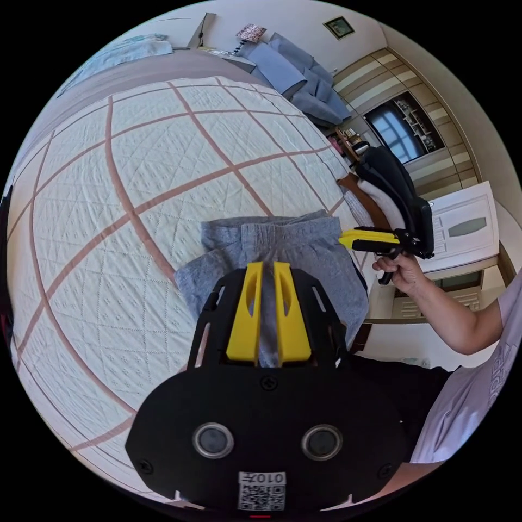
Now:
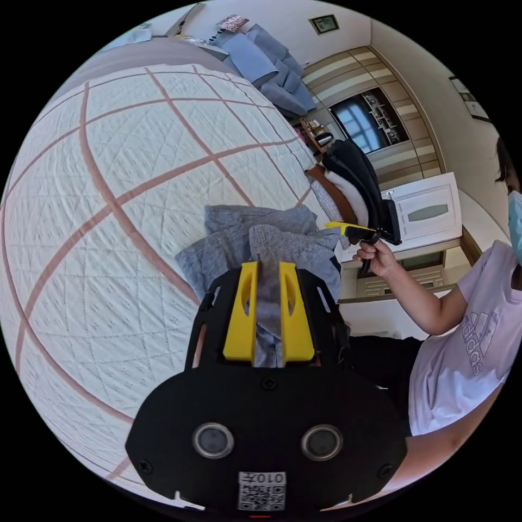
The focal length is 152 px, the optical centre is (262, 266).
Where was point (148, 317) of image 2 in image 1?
[151, 317]
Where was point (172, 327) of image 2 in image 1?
[172, 330]
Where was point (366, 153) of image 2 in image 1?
[404, 162]
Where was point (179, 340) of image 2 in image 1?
[177, 343]
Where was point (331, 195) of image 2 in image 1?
[365, 206]
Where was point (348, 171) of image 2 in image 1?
[382, 180]
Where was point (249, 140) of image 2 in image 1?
[275, 149]
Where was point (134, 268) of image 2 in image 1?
[145, 271]
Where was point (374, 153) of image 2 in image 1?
[413, 162]
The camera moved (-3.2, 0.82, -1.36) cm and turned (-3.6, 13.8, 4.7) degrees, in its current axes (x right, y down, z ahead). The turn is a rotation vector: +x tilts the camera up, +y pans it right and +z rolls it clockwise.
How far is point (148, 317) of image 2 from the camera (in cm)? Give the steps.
Same point in image 1: (151, 317)
Lens distortion: too large to triangulate
Estimated depth ~ 11.8 cm
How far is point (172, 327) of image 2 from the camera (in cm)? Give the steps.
Same point in image 1: (172, 330)
Lens distortion: too large to triangulate
Estimated depth ~ 13.3 cm
